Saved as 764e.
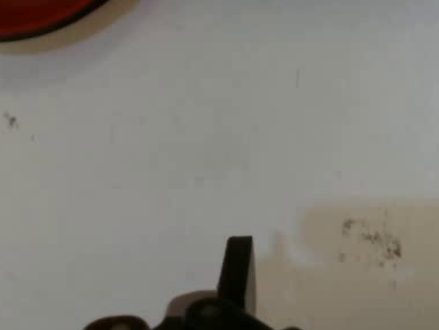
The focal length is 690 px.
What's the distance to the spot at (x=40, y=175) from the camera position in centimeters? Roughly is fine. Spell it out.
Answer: forty-five centimetres
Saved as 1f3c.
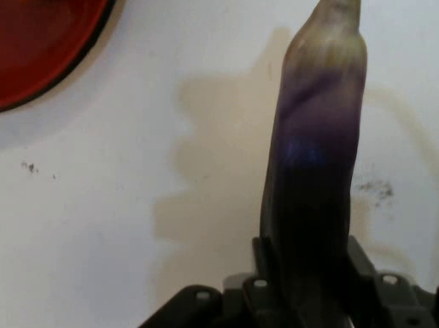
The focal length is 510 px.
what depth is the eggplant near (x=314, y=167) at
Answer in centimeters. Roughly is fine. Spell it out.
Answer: sixteen centimetres
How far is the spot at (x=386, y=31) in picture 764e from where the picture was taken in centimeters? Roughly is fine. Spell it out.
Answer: thirty-seven centimetres
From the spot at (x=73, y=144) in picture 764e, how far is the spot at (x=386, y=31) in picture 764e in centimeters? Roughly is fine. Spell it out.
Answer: twenty centimetres
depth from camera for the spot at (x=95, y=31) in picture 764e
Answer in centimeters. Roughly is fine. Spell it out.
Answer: forty-three centimetres
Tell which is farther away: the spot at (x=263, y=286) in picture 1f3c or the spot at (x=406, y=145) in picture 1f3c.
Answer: the spot at (x=406, y=145) in picture 1f3c
